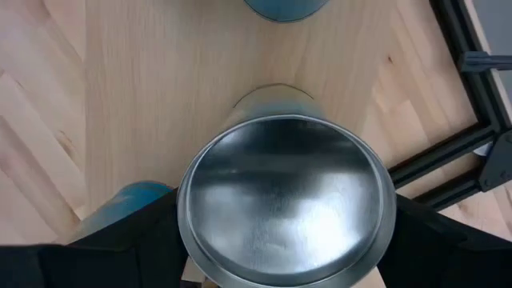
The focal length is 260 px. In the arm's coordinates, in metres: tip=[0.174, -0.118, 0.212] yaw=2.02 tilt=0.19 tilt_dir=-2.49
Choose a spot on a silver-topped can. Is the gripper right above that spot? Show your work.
Silver-topped can: at (285, 209)
Spot straight below the gripper: (280, 190)
Error right in the image ≈ 0.000 m
Error up in the image ≈ 0.003 m
Image right, in the arm's axes = (cos(yaw), sin(yaw)) = (cos(2.02), sin(2.02)) = (-0.434, 0.901)
Image up, in the arm's axes = (-sin(yaw), cos(yaw)) = (-0.901, -0.434)
Move = error right * image right + error up * image up = 0.000 * (-0.434, 0.901) + 0.003 * (-0.901, -0.434) = (-0.003, -0.001) m
Goal = tip + move = (0.174, -0.118) + (-0.003, -0.001) = (0.171, -0.119) m
Length of the move = sqrt((-0.003)^2 + (-0.001)^2) = 0.003 m
Lined up (within 0.02 m)? 0.003 < 0.02, so yes
